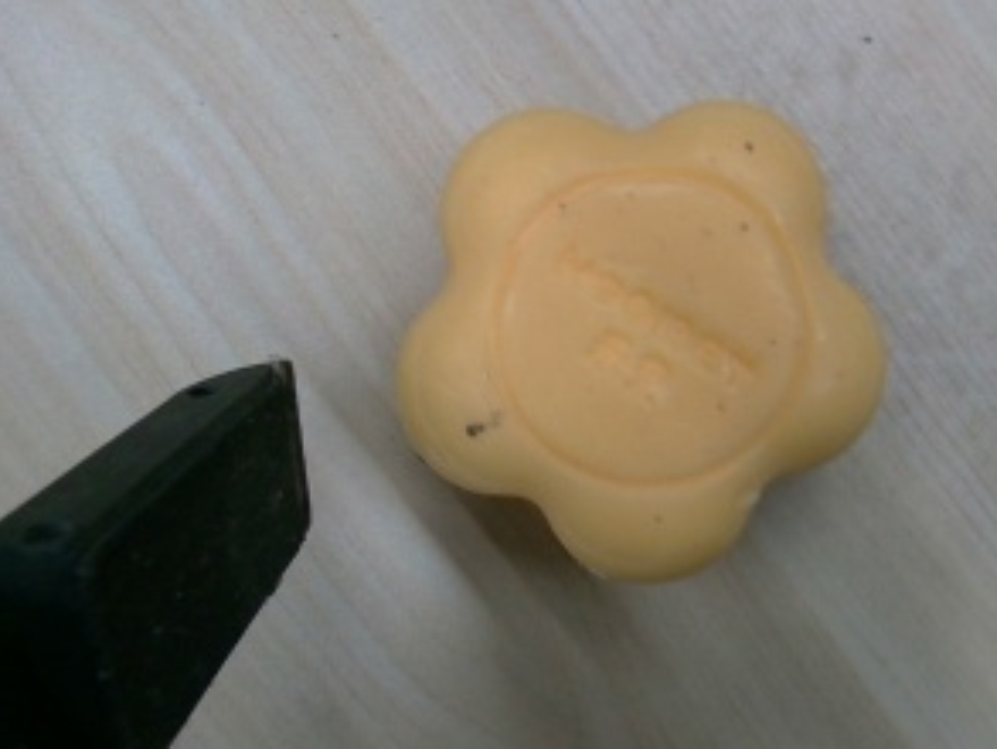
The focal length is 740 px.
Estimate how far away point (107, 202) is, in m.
0.120
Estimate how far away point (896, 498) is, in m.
0.128
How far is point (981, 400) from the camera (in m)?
0.129
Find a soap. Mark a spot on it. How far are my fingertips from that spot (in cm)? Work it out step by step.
Where the fingertips would meet: at (656, 383), depth ≈ 11.2 cm
Soap: at (641, 359), depth ≈ 8.9 cm
Forward = object depth - fingertip depth = 8.9 - 11.2 = -2.3 cm
Right of the fingertips ≈ -0.4 cm
Down from the fingertips ≈ -0.4 cm
Distance = √(forward² + right² + down²) = √((-2.3)² + (-0.4)² + (-0.4)²) = 2.4 cm
